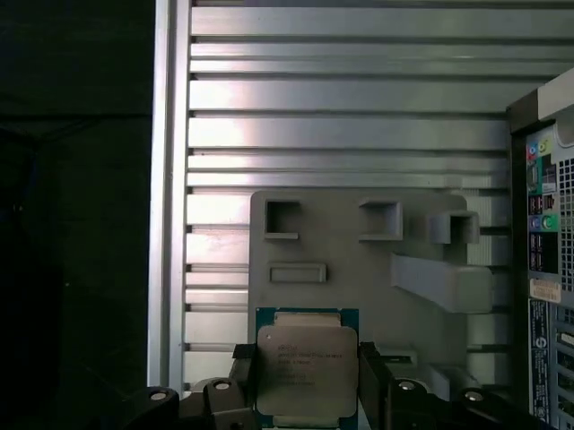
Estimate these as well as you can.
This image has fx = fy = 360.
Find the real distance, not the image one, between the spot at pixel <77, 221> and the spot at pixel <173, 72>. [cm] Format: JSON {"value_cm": 103.6}
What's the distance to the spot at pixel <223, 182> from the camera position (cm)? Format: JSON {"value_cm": 36.7}
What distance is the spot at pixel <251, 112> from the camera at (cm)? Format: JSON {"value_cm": 37.1}
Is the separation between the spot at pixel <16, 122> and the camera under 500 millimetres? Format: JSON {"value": false}
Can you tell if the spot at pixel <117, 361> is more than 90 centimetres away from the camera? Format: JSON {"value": true}
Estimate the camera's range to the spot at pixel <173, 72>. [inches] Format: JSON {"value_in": 14.7}
